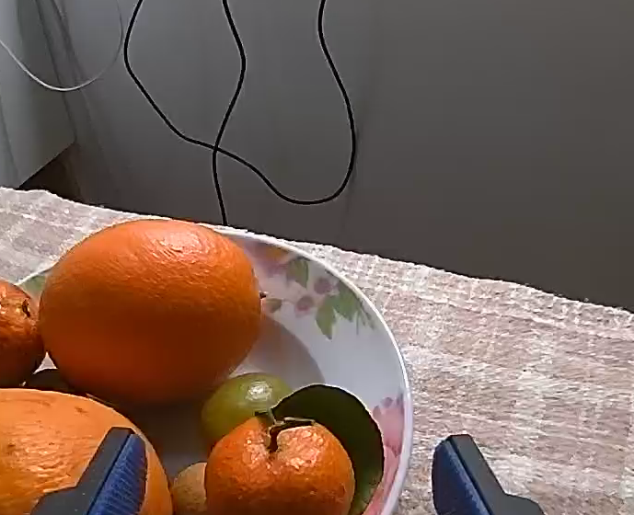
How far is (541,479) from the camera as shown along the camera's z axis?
170mm

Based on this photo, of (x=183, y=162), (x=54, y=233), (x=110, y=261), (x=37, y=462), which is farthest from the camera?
(x=183, y=162)

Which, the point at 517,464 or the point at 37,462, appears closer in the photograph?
the point at 37,462

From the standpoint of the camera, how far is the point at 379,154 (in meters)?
0.552

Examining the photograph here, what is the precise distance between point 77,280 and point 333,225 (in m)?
0.470

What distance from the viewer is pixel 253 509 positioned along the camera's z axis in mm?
120

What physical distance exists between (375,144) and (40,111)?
415 mm

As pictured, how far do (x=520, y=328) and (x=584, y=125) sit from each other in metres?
0.309

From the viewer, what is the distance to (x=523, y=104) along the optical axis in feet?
1.522

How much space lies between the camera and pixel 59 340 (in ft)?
0.558

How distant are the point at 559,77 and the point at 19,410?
461 mm

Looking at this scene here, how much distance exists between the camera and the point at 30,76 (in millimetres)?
601

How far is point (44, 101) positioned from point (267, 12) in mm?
330

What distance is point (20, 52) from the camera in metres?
0.580

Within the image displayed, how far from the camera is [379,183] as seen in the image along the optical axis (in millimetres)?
571

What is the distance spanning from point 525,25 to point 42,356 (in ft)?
1.395

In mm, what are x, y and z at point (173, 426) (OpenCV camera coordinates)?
(-50, 59, 188)

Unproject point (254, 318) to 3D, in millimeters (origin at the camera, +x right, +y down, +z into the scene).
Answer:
(-20, 20, 183)

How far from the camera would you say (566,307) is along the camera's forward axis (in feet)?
0.763

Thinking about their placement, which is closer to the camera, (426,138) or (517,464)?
(517,464)

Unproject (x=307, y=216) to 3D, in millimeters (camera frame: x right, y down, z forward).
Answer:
(-10, -46, 630)

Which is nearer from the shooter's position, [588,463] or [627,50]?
[588,463]

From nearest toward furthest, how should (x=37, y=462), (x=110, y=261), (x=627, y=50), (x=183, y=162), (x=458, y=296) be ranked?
(x=37, y=462), (x=110, y=261), (x=458, y=296), (x=627, y=50), (x=183, y=162)
